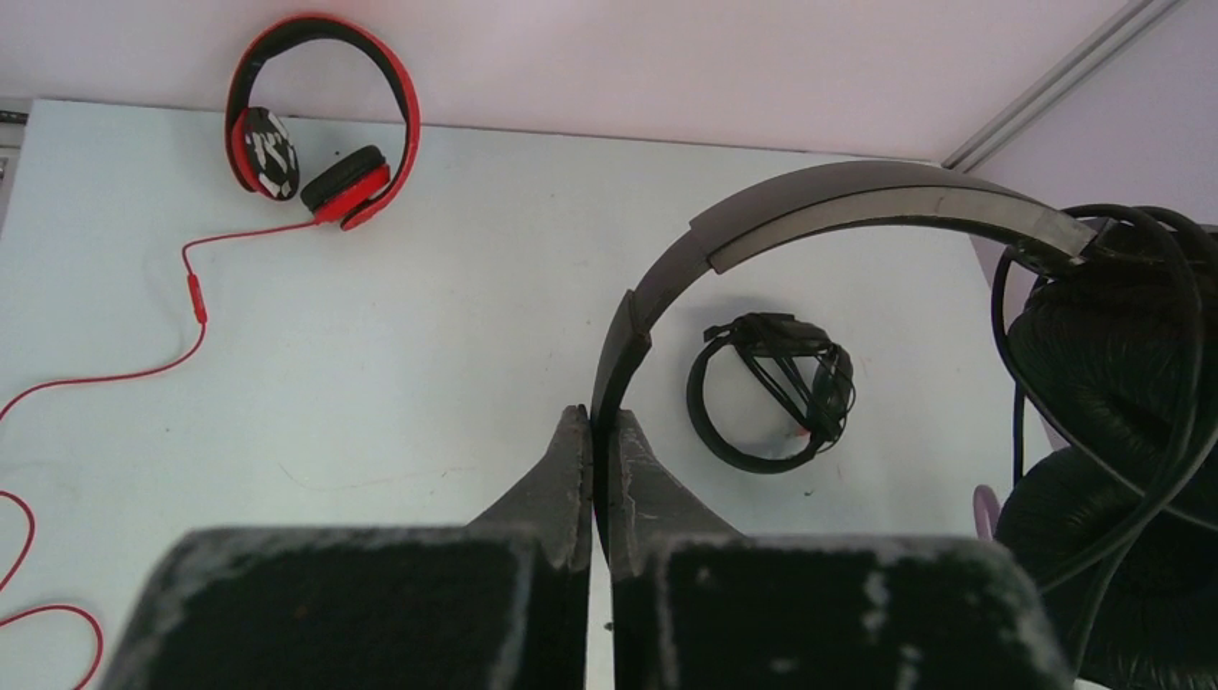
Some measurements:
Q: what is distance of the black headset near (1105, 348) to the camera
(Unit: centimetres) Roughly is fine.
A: 12 cm
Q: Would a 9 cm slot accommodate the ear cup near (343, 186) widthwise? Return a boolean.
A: true
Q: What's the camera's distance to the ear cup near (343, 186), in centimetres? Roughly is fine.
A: 56 cm
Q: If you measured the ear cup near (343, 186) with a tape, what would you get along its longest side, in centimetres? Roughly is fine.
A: 8 cm
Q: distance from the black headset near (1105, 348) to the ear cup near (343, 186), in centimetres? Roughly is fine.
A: 58 cm
